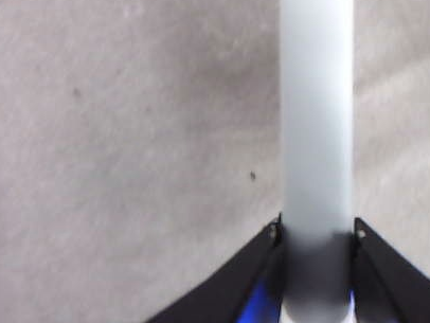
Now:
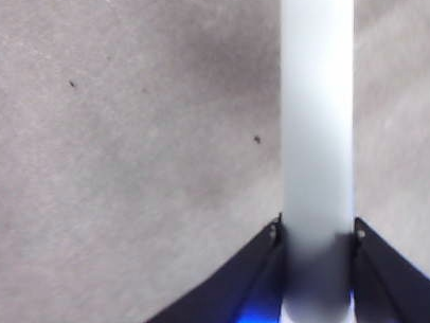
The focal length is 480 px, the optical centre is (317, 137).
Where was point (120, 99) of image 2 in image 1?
[121, 114]
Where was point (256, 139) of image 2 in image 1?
[252, 175]
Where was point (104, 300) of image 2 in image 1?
[69, 318]
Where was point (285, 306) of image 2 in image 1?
moved
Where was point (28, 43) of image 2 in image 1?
[38, 45]
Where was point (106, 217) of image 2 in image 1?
[86, 232]
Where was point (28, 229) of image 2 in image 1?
[4, 232]
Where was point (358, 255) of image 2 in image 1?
on the gripper
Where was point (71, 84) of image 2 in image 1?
[75, 92]
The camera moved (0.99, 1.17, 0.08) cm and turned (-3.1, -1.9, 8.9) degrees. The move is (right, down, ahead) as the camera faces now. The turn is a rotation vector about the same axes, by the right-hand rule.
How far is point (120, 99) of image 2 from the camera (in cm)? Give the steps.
Same point in image 1: (121, 114)
Lens distortion: small
Corrected for the turn = (121, 114) rotated by (3.1, 1.9, -8.9) degrees = (136, 118)
Parallax in y = 118 − 99 = 19 px
Pixels from centre = 118 − 137 = -19 px
Depth = (focal length × move down − pixels from centre × move ahead) / parallax = (480 × 1.17 − (-19) × 0.08) / 19 = (561.6 − (-1.52)) / 19 = 563.12 / 19 = 29.6 cm
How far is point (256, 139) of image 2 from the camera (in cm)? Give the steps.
Same point in image 1: (252, 175)
Lens distortion: small
Corrected for the turn = (252, 175) rotated by (3.1, 1.9, -8.9) degrees = (273, 157)
Parallax in y = 157 − 139 = 18 px
Pixels from centre = 157 − 137 = 20 px
Depth = (focal length × move down − pixels from centre × move ahead) / parallax = (480 × 1.17 − 20 × 0.08) / 18 = (561.6 − 1.6) / 18 = 560 / 18 = 31.1 cm
